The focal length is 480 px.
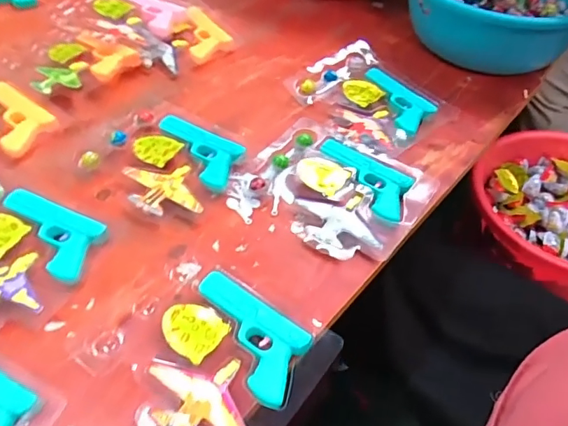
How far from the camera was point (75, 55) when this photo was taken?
0.634m

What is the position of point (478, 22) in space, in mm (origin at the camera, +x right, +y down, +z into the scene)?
(221, -216, 527)

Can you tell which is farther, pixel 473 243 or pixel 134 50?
pixel 473 243

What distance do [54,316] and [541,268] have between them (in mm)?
606

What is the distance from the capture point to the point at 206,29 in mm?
671

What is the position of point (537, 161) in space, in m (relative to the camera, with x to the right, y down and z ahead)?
(0.466, -0.095, 0.837)

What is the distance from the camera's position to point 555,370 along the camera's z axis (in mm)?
383

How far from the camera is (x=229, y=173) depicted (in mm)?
515

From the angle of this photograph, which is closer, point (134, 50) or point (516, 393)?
point (516, 393)

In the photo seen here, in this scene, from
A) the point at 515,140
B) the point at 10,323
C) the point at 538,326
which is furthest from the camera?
the point at 515,140

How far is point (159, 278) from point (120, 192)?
0.362 feet

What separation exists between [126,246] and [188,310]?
0.107m

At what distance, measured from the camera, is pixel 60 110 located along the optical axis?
0.574m

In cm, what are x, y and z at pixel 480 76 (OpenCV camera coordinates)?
(26.0, -18.0, 61.1)

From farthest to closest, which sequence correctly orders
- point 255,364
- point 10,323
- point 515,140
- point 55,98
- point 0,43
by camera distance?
point 515,140
point 0,43
point 55,98
point 10,323
point 255,364

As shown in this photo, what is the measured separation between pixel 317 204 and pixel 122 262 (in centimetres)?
18.7

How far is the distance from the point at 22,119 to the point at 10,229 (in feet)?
0.522

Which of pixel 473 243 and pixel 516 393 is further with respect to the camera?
pixel 473 243

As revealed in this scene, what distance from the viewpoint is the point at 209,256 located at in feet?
1.497

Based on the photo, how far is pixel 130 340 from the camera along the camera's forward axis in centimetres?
40.1

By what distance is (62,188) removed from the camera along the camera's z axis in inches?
20.09

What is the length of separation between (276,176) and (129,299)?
0.606 feet

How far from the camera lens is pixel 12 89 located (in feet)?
1.967
